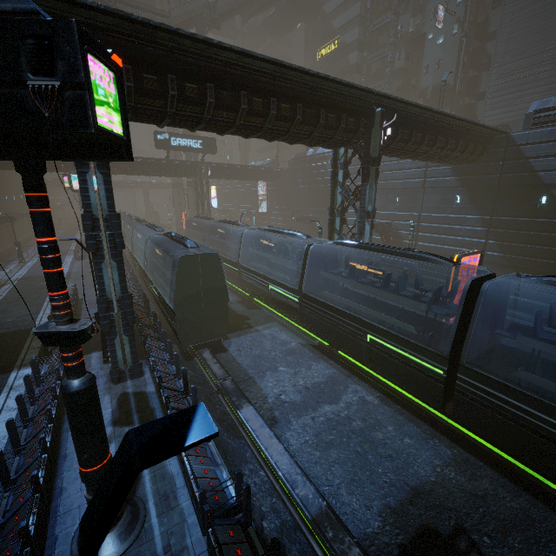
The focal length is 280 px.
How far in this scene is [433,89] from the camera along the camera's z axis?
36219 mm

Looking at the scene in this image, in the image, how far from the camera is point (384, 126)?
15906 millimetres

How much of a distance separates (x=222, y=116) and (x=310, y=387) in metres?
12.2

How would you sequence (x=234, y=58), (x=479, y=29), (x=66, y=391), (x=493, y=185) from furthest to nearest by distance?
(x=479, y=29), (x=493, y=185), (x=234, y=58), (x=66, y=391)

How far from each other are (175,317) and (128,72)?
9.61 m

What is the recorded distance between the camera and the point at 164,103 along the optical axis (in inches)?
384

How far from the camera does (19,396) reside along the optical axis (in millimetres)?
8680

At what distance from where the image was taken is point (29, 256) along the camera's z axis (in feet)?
116

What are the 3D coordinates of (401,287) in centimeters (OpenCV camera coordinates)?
(496, 40, 1113)

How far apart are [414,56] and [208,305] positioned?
4813cm

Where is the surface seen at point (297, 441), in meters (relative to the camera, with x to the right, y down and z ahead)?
(0.70, 5.83, 9.90)

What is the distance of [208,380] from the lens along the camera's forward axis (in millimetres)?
13023

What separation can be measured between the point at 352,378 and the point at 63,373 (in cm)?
1231

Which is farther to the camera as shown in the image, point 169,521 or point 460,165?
point 460,165

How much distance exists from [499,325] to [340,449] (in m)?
7.05

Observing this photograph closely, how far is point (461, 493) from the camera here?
8.20 meters

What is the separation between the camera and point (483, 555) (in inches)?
266

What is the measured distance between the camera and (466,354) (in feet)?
28.6

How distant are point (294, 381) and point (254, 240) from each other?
37.5 ft

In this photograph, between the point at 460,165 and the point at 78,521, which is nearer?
the point at 78,521

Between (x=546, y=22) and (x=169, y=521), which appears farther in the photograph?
(x=546, y=22)

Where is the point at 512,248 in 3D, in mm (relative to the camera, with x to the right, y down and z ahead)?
(18082, -2239, 21391)

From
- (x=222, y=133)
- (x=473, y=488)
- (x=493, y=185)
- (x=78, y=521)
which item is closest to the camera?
(x=78, y=521)
